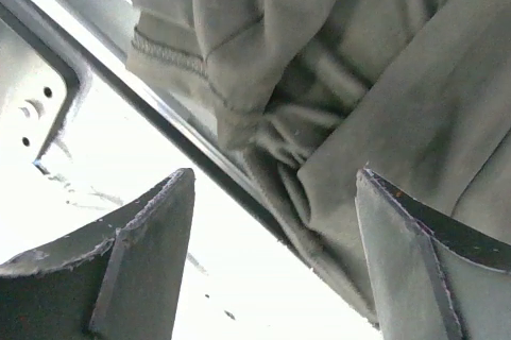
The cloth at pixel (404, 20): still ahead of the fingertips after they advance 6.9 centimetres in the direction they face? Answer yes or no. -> no
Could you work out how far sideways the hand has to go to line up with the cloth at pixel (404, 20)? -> right: 5.1 centimetres
